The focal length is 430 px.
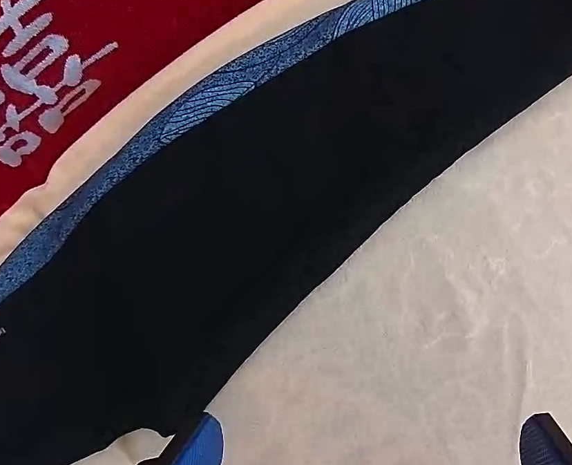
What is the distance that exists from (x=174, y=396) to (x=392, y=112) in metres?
0.249

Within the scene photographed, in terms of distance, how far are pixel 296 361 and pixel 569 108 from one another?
0.932ft

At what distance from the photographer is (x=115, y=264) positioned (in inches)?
12.42

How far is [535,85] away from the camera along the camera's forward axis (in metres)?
0.277

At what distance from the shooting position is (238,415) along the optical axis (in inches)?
10.92

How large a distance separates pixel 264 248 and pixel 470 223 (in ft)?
0.457

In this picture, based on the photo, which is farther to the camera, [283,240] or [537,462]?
[283,240]

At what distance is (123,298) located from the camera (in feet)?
1.005

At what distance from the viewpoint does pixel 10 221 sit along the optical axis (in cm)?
38.5

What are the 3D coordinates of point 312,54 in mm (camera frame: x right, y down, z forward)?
(16, -141, 319)

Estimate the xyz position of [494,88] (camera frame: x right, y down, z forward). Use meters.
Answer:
(0.148, -0.113, 0.280)

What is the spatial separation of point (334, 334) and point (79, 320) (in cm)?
20.6

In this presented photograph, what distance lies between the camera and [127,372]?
29.2 centimetres

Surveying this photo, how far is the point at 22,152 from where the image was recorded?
35.3 cm

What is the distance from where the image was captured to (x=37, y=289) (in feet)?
1.106

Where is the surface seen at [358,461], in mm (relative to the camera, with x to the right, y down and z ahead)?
(44, 152, 254)

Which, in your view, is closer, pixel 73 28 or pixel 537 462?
pixel 537 462

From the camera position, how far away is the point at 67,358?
310 millimetres

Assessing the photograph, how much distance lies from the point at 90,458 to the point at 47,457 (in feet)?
0.142

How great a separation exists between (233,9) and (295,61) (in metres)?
0.092

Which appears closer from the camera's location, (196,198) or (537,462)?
(537,462)
